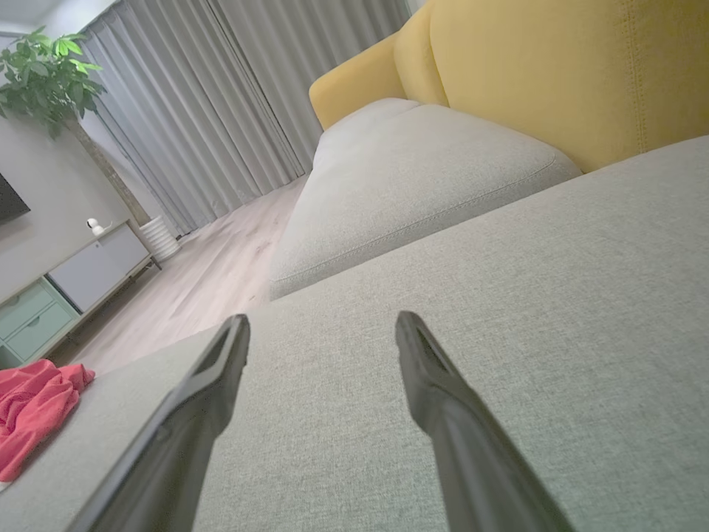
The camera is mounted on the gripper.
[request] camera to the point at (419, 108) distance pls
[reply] Roughly 4.5 feet.
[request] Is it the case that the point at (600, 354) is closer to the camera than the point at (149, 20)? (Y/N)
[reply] Y
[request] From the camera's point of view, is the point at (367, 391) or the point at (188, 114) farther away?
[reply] Probably the point at (188, 114).
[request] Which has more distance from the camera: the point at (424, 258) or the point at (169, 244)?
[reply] The point at (169, 244).
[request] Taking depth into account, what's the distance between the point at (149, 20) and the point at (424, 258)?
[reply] That's roughly 13.2 feet.
